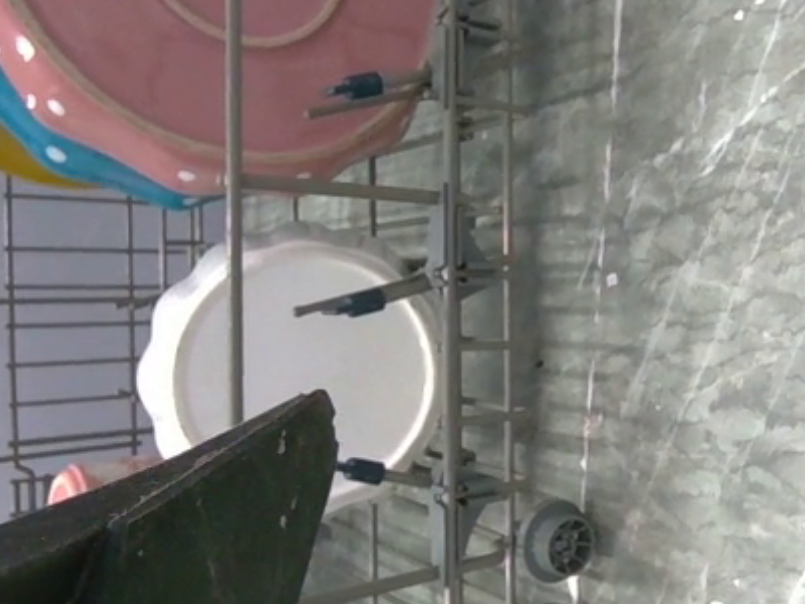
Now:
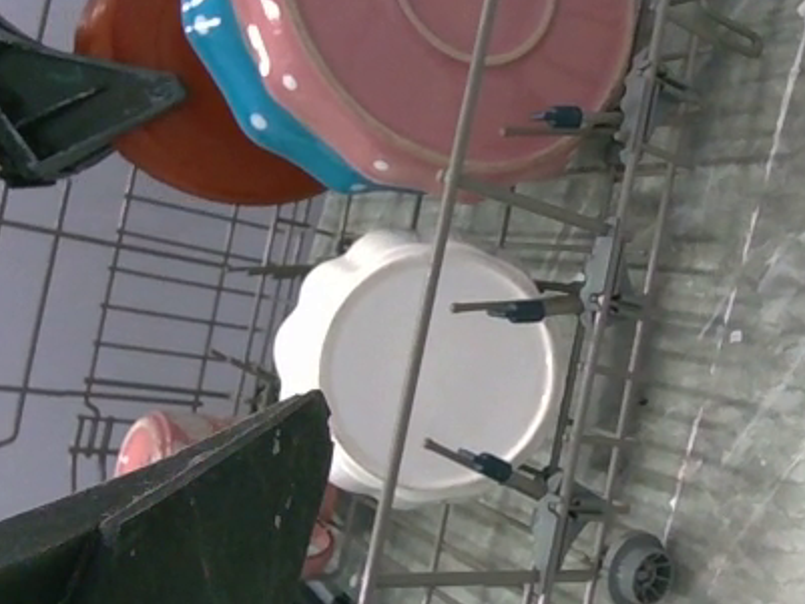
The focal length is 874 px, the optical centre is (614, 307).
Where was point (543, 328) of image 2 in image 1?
[410, 310]
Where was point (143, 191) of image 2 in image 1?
[24, 239]
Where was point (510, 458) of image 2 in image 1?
[403, 452]
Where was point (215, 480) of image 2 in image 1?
on the gripper
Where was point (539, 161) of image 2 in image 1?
[365, 136]
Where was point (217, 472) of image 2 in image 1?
on the gripper
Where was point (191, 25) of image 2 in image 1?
out of view
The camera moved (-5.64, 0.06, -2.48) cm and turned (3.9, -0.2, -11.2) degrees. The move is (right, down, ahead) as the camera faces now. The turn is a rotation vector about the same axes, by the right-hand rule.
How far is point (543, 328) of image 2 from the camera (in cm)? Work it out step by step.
In image 1: (410, 310)
Lens distortion: small
Corrected for the turn = (410, 310) rotated by (-3.9, 0.2, 11.2) degrees = (410, 330)
Parallax in x = 410 - 543 = -133 px
Pixels from centre = 410 - 614 = -204 px
Depth = (focal length · move right - pixels from centre · move ahead) / parallax = (874 · (-5.64) - (-204) · (-2.48)) / (-133) = (-4929.36 - 505.92) / (-133) = -5435.28 / (-133) = 40.9 cm
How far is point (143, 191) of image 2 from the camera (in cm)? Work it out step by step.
In image 1: (24, 239)
Lens distortion: small
Corrected for the turn = (24, 239) rotated by (-3.9, 0.2, 11.2) degrees = (51, 187)
Parallax in x = 51 - 143 = -92 px
Pixels from centre = 51 - 614 = -563 px
Depth = (focal length · move right - pixels from centre · move ahead) / parallax = (874 · (-5.64) - (-563) · (-2.48)) / (-92) = (-4929.36 - 1396.24) / (-92) = -6325.6 / (-92) = 68.8 cm
